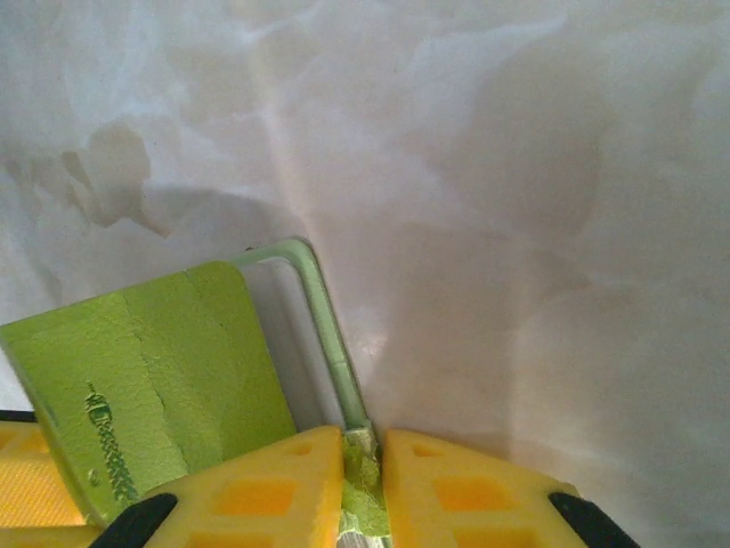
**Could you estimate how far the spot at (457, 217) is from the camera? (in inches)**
2.8 in

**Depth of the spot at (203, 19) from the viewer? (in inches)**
3.4 in

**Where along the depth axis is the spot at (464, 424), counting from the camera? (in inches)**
3.2 in

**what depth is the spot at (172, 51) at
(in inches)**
3.7 in

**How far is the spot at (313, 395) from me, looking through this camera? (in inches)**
3.7 in

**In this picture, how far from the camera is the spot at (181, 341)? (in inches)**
3.4 in

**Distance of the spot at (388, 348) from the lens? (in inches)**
3.4 in

